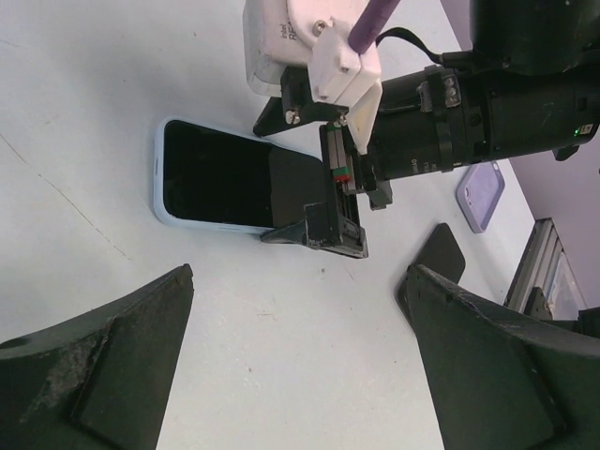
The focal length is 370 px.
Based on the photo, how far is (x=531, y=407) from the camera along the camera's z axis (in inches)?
2.67

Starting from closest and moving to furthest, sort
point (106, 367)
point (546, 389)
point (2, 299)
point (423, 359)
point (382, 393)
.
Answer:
point (546, 389) → point (106, 367) → point (423, 359) → point (2, 299) → point (382, 393)

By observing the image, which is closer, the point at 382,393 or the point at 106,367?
the point at 106,367

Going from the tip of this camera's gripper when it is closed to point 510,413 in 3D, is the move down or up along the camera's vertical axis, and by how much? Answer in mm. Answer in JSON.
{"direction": "down", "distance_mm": 20}

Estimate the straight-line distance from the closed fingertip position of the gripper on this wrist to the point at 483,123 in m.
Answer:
0.121

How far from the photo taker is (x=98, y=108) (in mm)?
226

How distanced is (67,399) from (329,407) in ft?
0.853

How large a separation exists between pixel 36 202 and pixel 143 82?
0.349 ft

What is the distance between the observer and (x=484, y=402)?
8.5 centimetres

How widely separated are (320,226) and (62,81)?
0.178 m

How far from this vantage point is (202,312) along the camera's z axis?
0.797ft

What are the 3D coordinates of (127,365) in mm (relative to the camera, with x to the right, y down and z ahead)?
(-46, 35, 94)

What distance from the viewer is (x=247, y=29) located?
0.138 metres

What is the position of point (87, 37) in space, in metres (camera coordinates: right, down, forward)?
(-0.137, -0.120, 0.230)

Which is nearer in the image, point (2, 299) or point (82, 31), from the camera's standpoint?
point (2, 299)

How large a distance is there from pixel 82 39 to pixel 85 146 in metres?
0.071

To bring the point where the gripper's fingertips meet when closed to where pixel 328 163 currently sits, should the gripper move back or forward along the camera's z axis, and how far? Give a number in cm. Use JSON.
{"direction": "forward", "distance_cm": 2.7}

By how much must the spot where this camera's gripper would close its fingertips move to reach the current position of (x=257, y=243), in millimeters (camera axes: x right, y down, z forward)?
(-33, -6, 132)

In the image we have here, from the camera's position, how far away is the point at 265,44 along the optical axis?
4.80 inches

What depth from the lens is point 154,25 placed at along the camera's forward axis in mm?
262

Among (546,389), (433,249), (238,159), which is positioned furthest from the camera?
(433,249)

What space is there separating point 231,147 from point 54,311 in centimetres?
15.6

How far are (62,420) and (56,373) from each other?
0.010m

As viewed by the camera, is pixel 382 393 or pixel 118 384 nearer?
pixel 118 384

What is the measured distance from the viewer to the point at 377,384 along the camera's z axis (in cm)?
33.6

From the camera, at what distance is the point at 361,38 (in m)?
0.113

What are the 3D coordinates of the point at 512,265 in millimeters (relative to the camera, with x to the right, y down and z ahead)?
(339, 61, 590)
